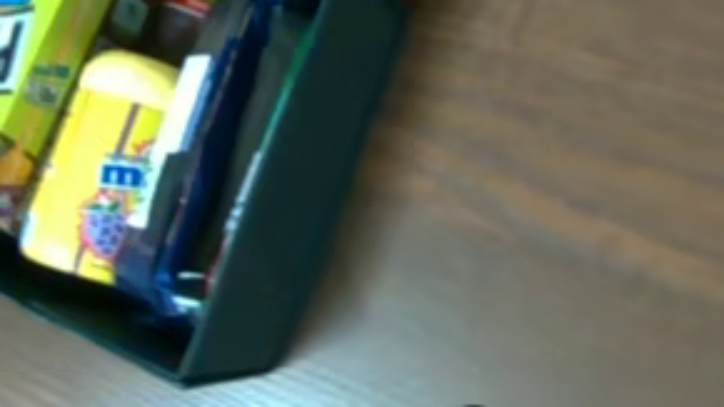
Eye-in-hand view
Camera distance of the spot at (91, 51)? It's about 37.1 cm away.
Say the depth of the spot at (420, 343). It's roughly 36.0 cm from the lens.
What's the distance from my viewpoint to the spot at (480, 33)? Approximately 36.9 cm.
